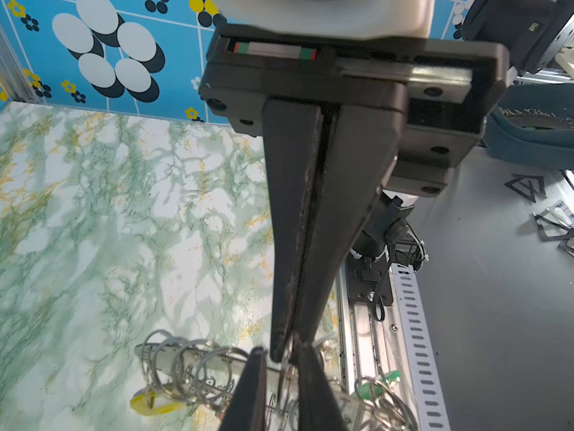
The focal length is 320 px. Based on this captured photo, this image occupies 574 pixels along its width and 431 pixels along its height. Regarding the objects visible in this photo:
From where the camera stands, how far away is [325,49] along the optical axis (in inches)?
3.90

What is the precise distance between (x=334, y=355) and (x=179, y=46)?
1.990 feet

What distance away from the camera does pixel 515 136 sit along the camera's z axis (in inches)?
26.89

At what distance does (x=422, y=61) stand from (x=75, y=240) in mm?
566

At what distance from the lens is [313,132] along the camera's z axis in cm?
9.8

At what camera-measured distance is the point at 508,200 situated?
672mm

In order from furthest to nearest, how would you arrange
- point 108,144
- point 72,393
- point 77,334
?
point 108,144
point 77,334
point 72,393

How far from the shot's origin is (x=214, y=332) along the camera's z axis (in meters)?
0.461

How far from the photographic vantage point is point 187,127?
68.5 cm

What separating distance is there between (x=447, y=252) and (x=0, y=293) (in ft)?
2.313

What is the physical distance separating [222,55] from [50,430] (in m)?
0.462

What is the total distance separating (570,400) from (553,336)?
0.083 m

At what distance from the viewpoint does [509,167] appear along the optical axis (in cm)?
73.1

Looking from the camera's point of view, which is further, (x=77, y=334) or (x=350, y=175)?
(x=77, y=334)

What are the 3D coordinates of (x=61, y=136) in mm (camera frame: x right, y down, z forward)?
(-462, -153, 624)

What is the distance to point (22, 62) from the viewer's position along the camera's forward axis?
2.141 ft

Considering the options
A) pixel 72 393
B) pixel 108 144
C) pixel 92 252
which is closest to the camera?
pixel 72 393

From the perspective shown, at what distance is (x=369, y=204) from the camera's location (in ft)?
0.335

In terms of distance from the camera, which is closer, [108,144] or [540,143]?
[108,144]

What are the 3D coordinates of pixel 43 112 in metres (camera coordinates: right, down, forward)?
(-0.528, -0.209, 0.654)

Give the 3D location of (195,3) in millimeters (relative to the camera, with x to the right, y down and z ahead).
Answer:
(-173, -375, 557)

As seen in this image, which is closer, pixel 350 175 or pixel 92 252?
pixel 350 175

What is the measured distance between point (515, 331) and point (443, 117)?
544 millimetres
